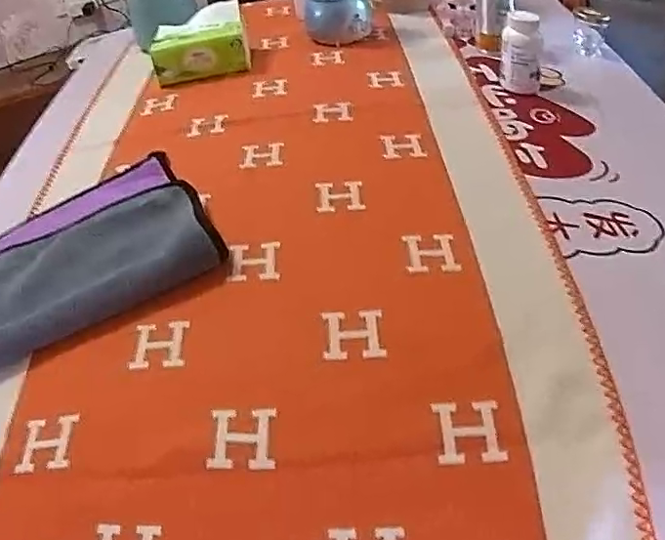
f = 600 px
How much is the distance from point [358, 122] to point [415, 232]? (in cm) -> 21.0
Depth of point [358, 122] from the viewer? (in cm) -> 67.4
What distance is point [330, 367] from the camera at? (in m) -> 0.416
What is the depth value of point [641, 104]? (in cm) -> 70.1
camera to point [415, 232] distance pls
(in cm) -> 52.0
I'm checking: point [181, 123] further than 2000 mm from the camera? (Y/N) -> N
